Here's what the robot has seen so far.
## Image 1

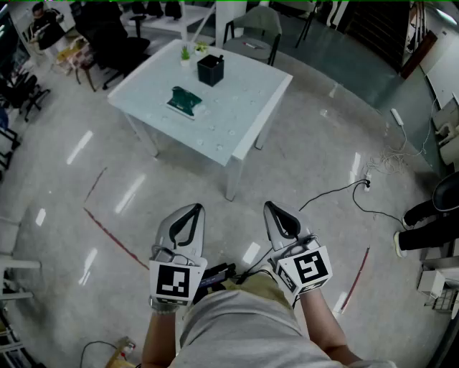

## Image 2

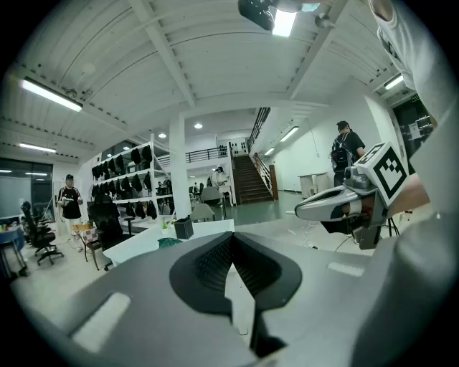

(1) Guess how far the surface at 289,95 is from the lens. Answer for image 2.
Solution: The surface at 289,95 sits about 1.70 m away.
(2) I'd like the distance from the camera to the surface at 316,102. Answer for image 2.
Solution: That's 1.73 m.
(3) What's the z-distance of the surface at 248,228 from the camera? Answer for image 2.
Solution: I'd estimate 1.87 m.
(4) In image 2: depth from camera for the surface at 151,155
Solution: About 1.33 m.
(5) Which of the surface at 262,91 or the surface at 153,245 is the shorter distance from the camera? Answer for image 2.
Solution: Closer: the surface at 153,245
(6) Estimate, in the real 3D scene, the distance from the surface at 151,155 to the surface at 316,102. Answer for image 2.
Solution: roughly 3.36 m
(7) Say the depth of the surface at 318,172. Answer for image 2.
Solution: 2.74 m or so.
